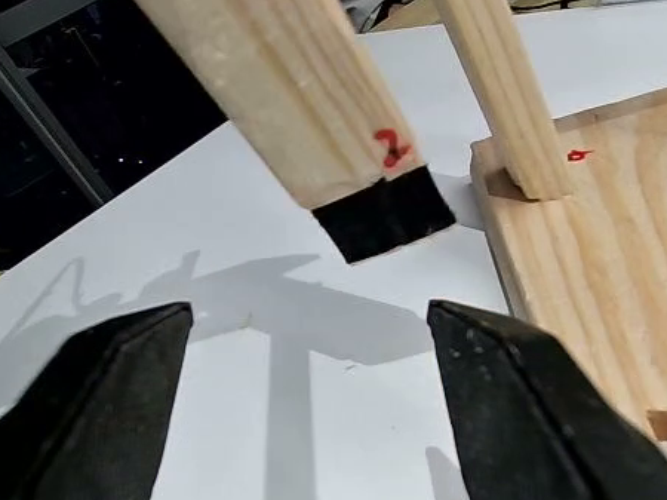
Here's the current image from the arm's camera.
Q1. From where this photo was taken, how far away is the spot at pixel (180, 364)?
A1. Roughly 95 millimetres.

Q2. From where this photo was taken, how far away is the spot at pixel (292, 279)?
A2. Roughly 258 millimetres.

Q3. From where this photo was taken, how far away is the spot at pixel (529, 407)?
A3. Roughly 62 millimetres.

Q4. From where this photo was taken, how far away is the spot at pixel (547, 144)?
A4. Roughly 167 millimetres.

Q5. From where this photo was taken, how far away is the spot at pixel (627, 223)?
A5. Roughly 172 millimetres.

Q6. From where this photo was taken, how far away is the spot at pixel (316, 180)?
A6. Roughly 121 millimetres.

